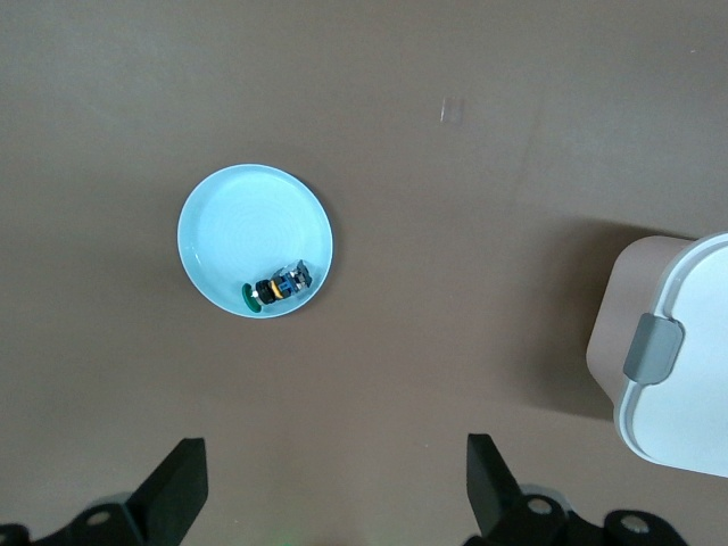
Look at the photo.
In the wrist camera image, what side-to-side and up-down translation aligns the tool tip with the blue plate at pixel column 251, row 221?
Left: 12.9 cm, up: 9.8 cm
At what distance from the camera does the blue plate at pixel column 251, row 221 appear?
Approx. 53.0 cm
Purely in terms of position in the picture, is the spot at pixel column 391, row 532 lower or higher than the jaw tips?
Lower
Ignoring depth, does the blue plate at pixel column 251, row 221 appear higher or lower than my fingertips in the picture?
Higher
